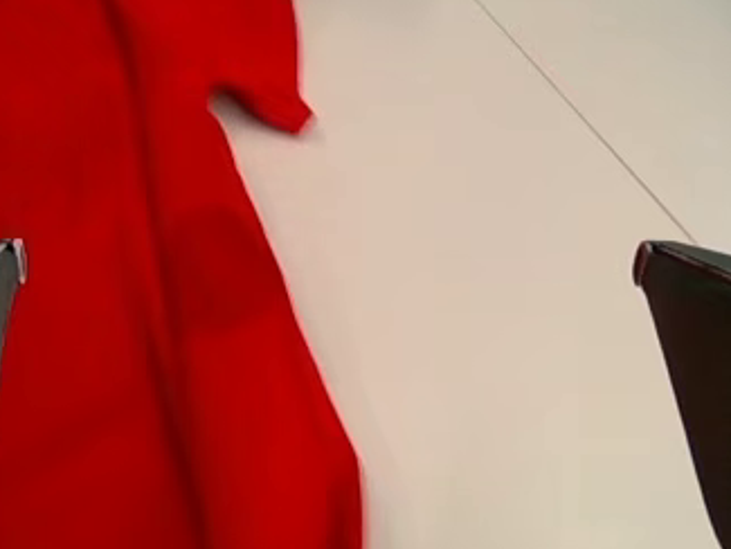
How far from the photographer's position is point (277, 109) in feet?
1.035

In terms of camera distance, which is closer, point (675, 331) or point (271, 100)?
point (675, 331)

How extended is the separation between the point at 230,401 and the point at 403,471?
0.049m

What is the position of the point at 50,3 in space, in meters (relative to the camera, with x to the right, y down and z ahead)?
(-0.117, -0.101, 0.314)

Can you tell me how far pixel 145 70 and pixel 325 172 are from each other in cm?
7.2

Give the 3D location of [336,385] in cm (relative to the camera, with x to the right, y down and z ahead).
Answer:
(-0.8, 3.0, 24.9)

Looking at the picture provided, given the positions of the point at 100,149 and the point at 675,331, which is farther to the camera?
the point at 100,149

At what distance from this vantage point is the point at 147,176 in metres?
0.272

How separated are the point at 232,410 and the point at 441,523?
0.060m

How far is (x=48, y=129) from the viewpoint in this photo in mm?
274

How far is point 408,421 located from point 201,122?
4.68 inches

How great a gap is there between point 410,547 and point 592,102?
237 mm

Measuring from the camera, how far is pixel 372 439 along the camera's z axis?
0.241m

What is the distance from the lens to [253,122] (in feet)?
1.028

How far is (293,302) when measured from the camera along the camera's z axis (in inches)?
10.36

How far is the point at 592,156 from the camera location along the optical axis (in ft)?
1.195

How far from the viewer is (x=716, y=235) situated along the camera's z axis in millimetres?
351

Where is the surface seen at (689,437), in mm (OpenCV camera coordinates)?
(33, 17, 96)

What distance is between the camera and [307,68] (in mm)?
347

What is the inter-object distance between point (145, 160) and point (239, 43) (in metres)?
0.079
